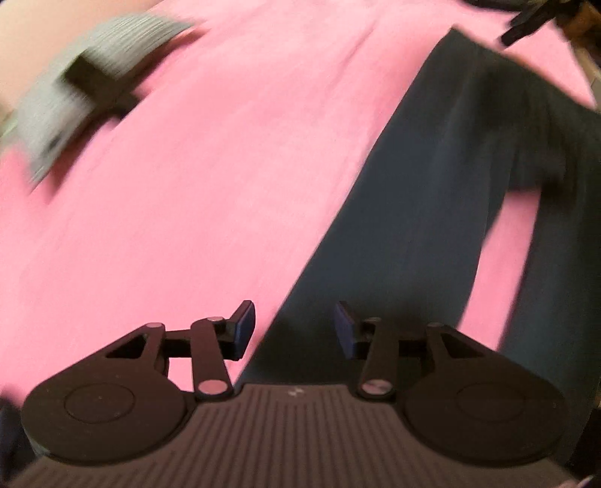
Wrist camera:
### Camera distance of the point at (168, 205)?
It's 238 millimetres away.

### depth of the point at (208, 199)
233 millimetres or so.

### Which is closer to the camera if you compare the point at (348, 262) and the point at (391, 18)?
The point at (348, 262) is the nearer one.

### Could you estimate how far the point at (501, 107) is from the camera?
Its depth is about 218 millimetres.

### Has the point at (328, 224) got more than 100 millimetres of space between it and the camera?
yes

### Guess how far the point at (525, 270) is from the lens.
Looks like 172 millimetres.

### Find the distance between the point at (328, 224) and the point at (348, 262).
The distance is about 33 millimetres.

